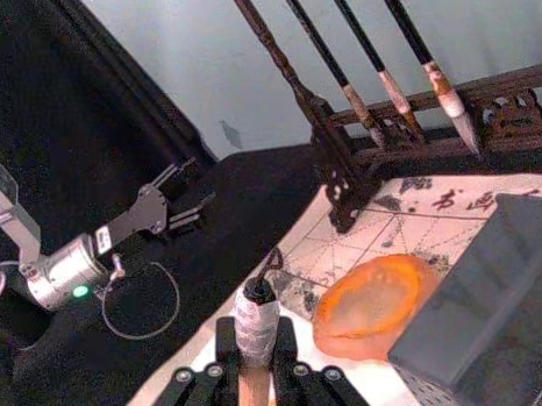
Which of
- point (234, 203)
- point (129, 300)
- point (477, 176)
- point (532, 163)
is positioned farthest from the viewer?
point (234, 203)

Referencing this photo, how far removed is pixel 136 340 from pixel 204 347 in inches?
5.90

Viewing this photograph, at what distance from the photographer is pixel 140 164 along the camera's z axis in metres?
1.028

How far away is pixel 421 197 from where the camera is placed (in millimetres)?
447

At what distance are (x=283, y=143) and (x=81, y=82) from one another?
482 mm

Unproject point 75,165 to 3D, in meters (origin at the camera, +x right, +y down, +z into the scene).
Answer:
(-0.425, -0.080, 0.959)

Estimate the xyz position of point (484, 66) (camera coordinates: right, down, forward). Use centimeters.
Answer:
(20.3, -13.0, 44.7)

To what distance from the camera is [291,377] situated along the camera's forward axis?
0.143 m

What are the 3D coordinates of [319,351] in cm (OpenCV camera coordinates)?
(3.8, 11.9, 37.4)

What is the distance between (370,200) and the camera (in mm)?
496

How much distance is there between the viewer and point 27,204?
0.913 metres

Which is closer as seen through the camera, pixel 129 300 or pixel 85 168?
pixel 129 300

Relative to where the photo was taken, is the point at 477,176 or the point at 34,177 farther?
the point at 34,177

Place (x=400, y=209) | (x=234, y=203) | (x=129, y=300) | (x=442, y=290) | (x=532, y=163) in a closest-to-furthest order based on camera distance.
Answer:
(x=442, y=290) < (x=532, y=163) < (x=400, y=209) < (x=129, y=300) < (x=234, y=203)

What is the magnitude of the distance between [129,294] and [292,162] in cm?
33.3

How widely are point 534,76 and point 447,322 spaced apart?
16.5cm

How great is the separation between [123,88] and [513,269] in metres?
0.924

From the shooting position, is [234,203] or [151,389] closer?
[151,389]

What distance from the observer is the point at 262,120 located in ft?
2.678

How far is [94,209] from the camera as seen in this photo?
3.216 feet

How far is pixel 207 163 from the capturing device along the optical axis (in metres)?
1.087

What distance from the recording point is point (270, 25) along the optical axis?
0.606 meters

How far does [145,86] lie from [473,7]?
0.759m
